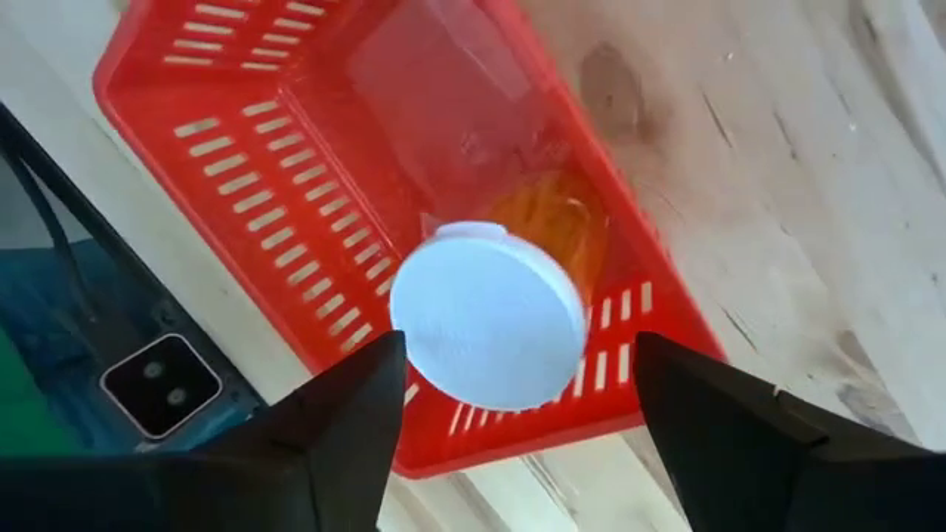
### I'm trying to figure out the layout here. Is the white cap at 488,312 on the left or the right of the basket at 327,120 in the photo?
right

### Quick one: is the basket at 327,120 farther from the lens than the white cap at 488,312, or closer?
farther

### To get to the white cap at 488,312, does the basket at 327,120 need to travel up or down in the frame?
down

